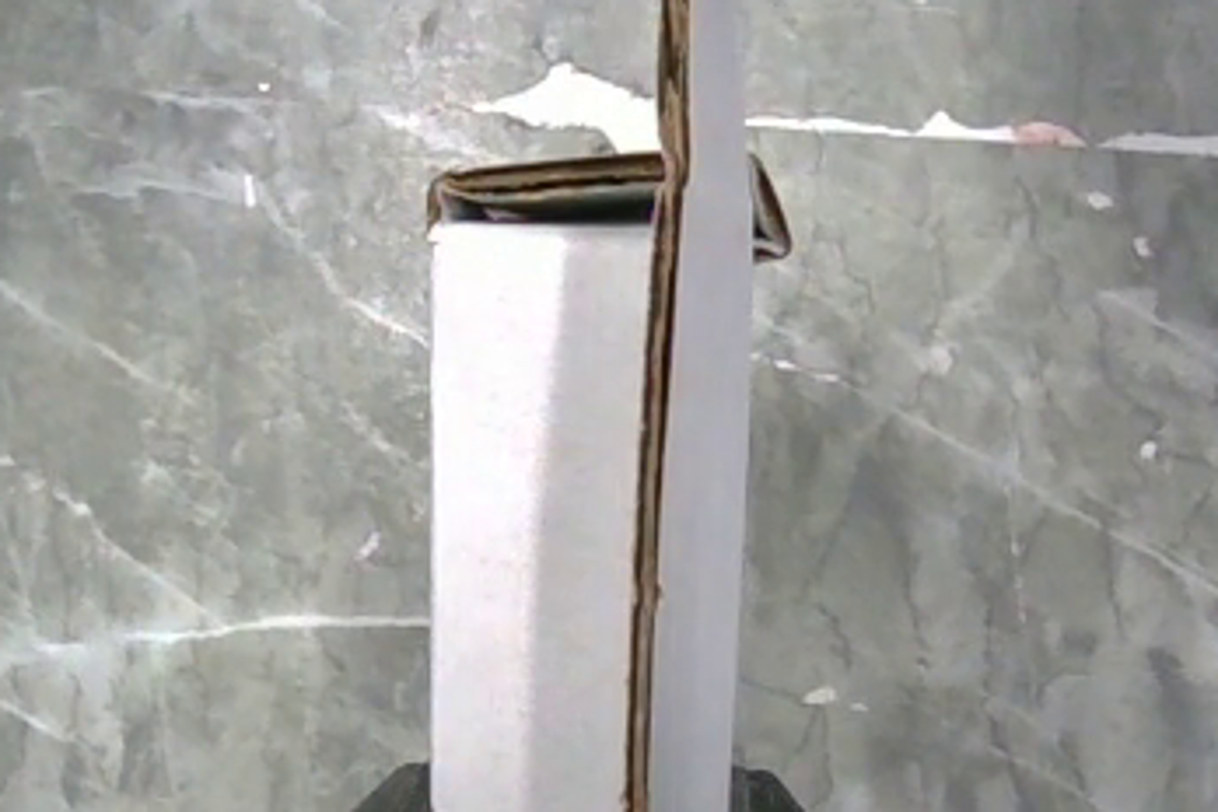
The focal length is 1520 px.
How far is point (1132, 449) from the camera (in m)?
0.218
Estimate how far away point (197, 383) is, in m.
0.244
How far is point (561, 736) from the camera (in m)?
0.121
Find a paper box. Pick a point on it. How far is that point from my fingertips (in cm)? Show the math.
Where the fingertips would meet: pixel (588, 806), depth ~ 14.9 cm
Paper box: pixel (593, 253), depth ~ 11.4 cm
Ahead = object depth - fingertip depth = 11.4 - 14.9 = -3.5 cm
Right of the fingertips ~ 0.2 cm
Down from the fingertips ~ -4.6 cm
Total distance = sqrt(ahead**2 + right**2 + down**2) = sqrt((-3.5)**2 + 0.2**2 + (-4.6)**2) = 5.8 cm
